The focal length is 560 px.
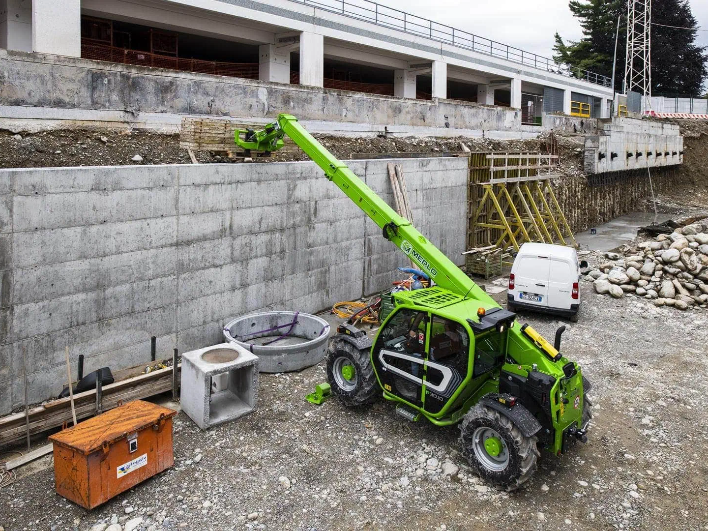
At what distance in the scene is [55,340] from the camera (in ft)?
24.5

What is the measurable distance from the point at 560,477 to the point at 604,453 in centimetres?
89

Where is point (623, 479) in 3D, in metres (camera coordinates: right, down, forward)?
(3.07, 2.43, 6.43)

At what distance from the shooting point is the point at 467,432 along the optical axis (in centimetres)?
630

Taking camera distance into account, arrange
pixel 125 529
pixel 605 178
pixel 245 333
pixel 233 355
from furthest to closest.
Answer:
pixel 605 178, pixel 245 333, pixel 233 355, pixel 125 529

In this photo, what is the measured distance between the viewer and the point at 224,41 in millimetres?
23983

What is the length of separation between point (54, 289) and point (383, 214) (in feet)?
15.3

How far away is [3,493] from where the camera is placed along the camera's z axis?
19.0 feet

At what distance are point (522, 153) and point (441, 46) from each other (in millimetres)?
14241

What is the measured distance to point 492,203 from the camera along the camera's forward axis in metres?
16.5

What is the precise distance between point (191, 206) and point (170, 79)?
6267 mm

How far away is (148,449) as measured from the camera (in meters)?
5.96

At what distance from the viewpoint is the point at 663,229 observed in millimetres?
21968

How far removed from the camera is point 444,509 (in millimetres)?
5837

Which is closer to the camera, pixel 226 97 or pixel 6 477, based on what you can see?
pixel 6 477

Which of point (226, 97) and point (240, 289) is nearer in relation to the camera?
point (240, 289)

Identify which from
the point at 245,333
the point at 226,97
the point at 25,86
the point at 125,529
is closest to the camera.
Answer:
the point at 125,529

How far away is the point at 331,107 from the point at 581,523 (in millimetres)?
14507

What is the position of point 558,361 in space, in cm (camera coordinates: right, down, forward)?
(236, 111, 651)

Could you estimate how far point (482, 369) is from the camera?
6557mm

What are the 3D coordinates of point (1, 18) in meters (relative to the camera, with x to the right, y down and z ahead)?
(-9.84, -6.88, 15.58)

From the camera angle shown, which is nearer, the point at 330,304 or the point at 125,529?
the point at 125,529

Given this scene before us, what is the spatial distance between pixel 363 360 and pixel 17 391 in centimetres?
445
